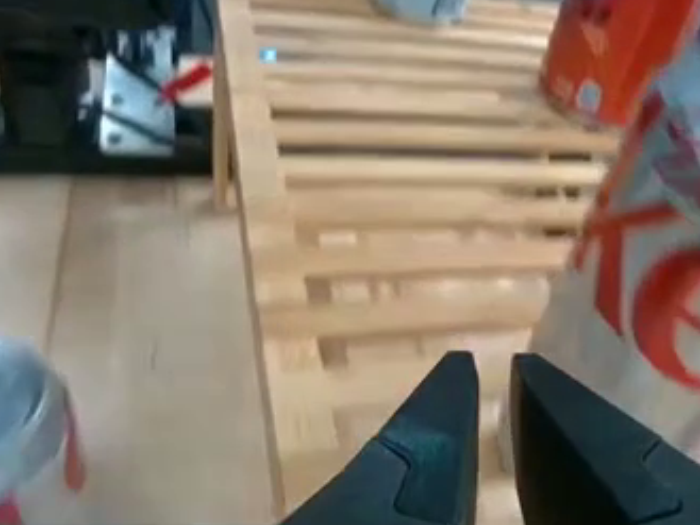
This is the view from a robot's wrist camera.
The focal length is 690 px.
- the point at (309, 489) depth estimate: 6.9 in.
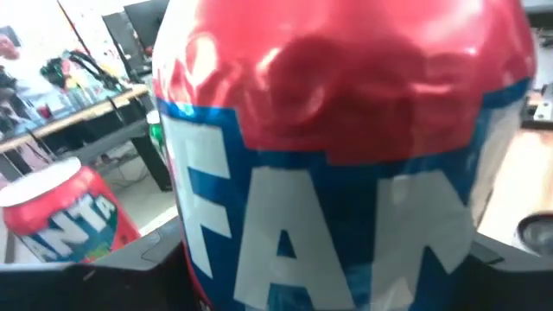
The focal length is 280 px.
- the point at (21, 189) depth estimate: 7.8 in.
